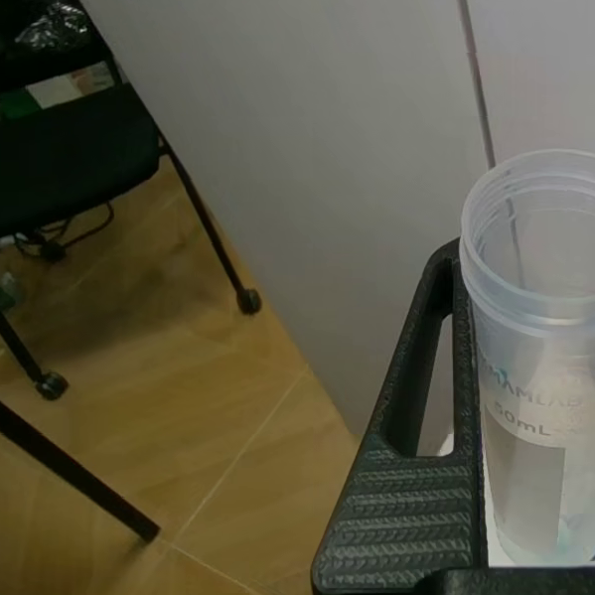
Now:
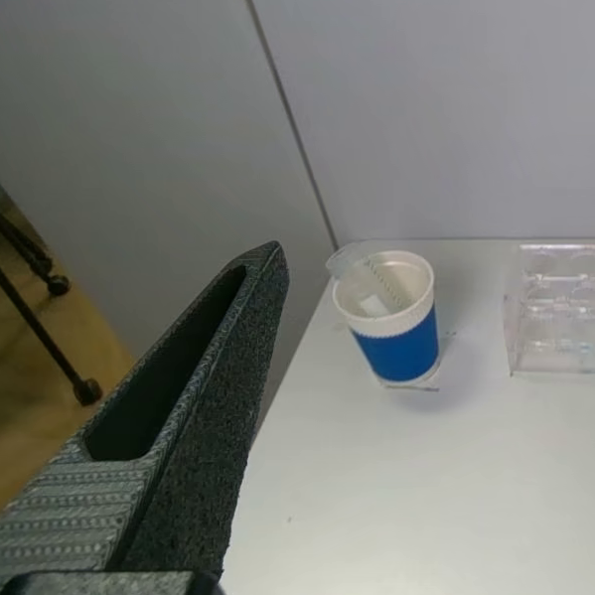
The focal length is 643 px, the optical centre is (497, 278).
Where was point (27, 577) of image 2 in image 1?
on the gripper
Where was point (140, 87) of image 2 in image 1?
[304, 61]
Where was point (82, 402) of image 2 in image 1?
[243, 311]
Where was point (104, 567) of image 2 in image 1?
on the gripper
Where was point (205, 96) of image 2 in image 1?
[377, 85]
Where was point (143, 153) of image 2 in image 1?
[302, 133]
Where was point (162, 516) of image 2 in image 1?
on the gripper
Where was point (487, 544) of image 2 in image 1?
out of view
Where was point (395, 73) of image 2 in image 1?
out of view
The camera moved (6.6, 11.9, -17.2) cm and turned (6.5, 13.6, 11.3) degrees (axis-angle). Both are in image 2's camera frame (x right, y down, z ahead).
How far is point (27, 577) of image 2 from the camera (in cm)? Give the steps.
In image 1: it moves with the camera, so can't triangulate
Depth ≈ 6.1 cm
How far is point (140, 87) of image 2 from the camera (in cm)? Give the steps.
In image 1: (304, 61)
Lens distortion: small
With the camera's turn undone = (304, 61) rotated by (-6.5, -13.6, -11.3) degrees = (94, 180)
Parallax in y = 180 - 87 = 93 px
Pixels from centre = 180 - 278 = -98 px
Depth = (focal length · move down - pixels from centre · move ahead) / parallax = (643 · 11.9 - (-98) · (-17.2)) / 93 = (7651.7 - 1685.6) / 93 = 5966.1 / 93 = 64.2 cm
